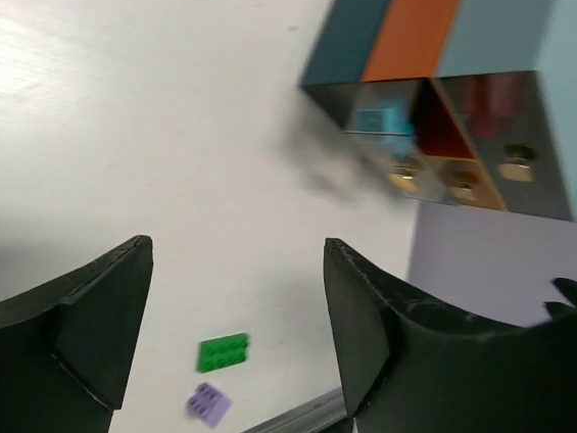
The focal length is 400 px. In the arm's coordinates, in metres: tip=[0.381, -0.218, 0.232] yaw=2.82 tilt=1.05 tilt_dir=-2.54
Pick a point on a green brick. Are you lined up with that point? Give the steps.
Green brick: pixel (221, 352)
Going straight down, the gripper lands at: (39, 199)
Offset right in the picture ≈ 0.170 m
Offset up in the picture ≈ -0.181 m
Picture right, in the arm's axes = (cos(yaw), sin(yaw)) = (cos(2.82), sin(2.82)) = (-0.949, 0.316)
Picture up, in the arm's axes = (-sin(yaw), cos(yaw)) = (-0.316, -0.949)
Move = offset right * picture right + offset up * picture up = 0.170 * (-0.949, 0.316) + (-0.181) * (-0.316, -0.949) = (-0.104, 0.225) m
Target = tip + move = (0.381, -0.218) + (-0.104, 0.225) = (0.277, 0.007) m
Length of the move = sqrt((-0.104)^2 + 0.225^2) = 0.248 m
Lined up (within 0.02 m)? 0.248 >= 0.02, so no
